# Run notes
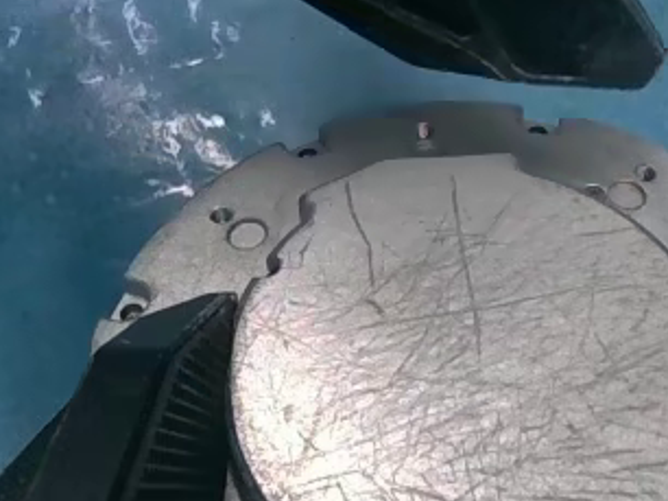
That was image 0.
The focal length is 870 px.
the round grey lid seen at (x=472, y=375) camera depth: 9.2 centimetres
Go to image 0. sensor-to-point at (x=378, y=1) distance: 11.1 centimetres
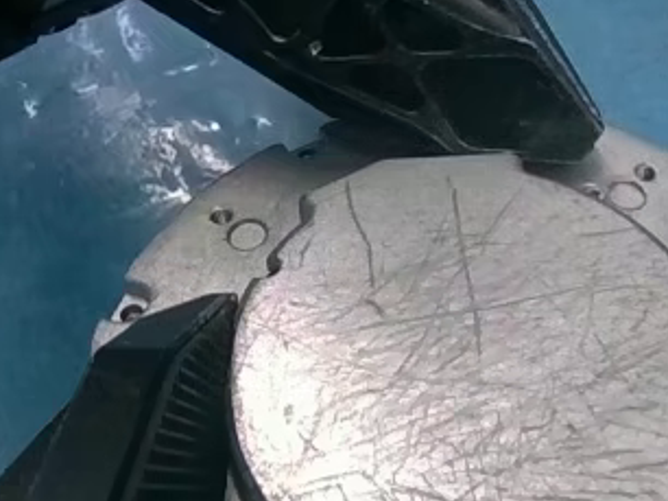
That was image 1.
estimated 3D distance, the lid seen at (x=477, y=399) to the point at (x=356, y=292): 1.9 centimetres
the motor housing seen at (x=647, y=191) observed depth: 11.1 centimetres
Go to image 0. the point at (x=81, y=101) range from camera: 18.4 centimetres
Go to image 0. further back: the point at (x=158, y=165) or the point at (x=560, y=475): the point at (x=158, y=165)
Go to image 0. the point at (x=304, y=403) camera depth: 9.2 centimetres
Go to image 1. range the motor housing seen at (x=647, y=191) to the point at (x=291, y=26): 5.1 centimetres
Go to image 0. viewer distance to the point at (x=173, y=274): 11.0 centimetres
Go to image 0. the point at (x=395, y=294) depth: 9.9 centimetres
